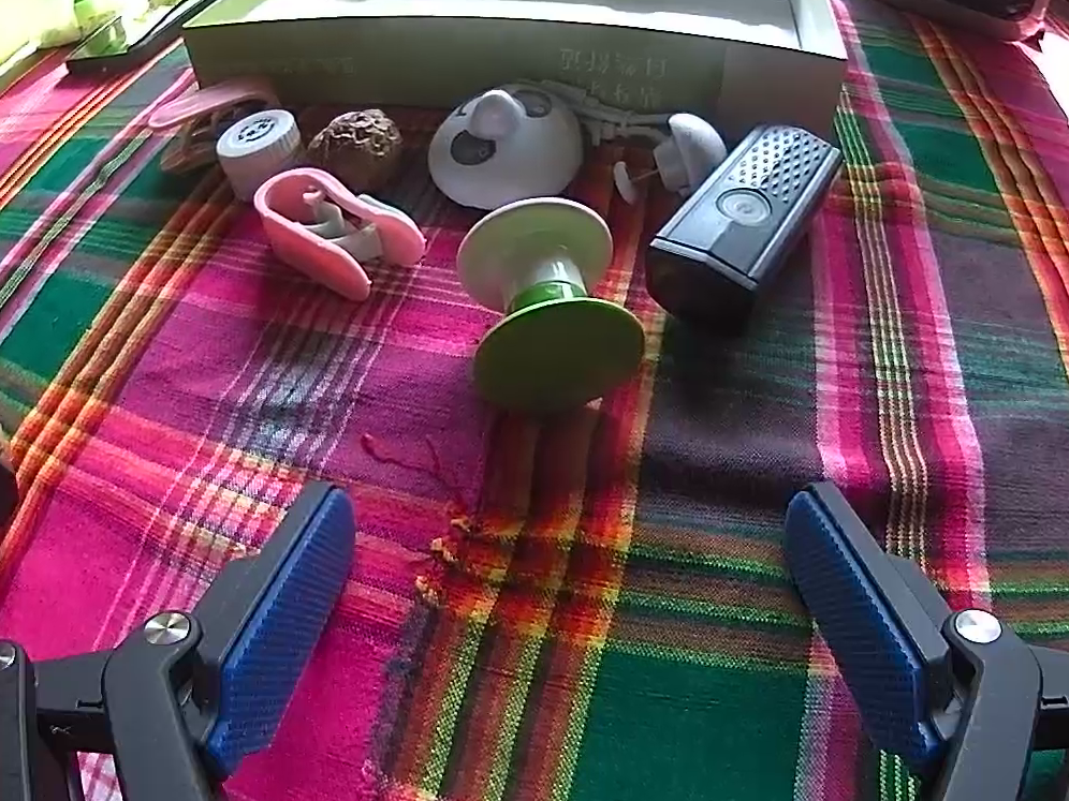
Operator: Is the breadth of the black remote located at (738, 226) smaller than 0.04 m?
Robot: Yes
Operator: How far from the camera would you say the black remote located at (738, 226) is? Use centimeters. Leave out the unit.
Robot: 14.3
